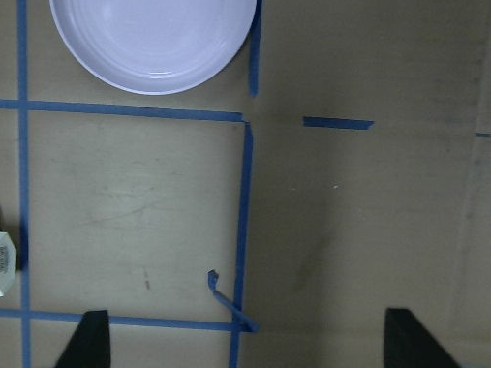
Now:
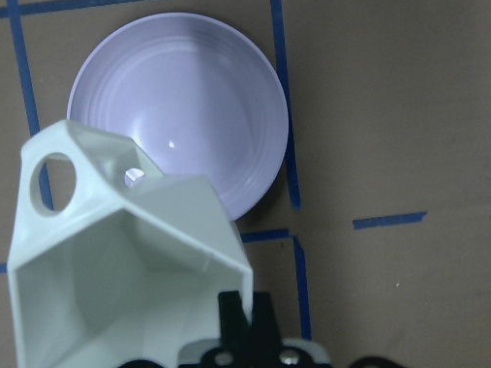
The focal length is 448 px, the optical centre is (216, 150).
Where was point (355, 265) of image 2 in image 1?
[299, 161]
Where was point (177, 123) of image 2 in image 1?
out of view
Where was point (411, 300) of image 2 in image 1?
[345, 205]
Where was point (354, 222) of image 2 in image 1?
[305, 118]
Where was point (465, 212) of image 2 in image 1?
[410, 128]
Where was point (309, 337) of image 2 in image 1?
[245, 222]
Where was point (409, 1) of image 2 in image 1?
out of view
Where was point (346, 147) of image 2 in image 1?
[309, 44]
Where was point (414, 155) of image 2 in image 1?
[371, 64]
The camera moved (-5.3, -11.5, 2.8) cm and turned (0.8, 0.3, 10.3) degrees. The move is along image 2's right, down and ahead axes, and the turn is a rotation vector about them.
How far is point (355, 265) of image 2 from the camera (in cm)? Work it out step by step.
In image 1: (299, 161)
Lens distortion: small
Corrected for the turn = (299, 161) rotated by (-0.8, -0.3, -10.3) degrees = (298, 152)
Shift in y = 152 − 265 = -113 px
Pixels from centre = 152 − 150 = 2 px
Depth = (focal length × move down − pixels from centre × move ahead) / shift = (448 × (-11.5) − 2 × 2.8) / (-113) = (-5152 − 5.6) / (-113) = -5157.6 / (-113) = 45.6 cm
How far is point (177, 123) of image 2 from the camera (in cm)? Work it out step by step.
In image 1: out of view, so can't triangulate
Depth ≈ 42.2 cm
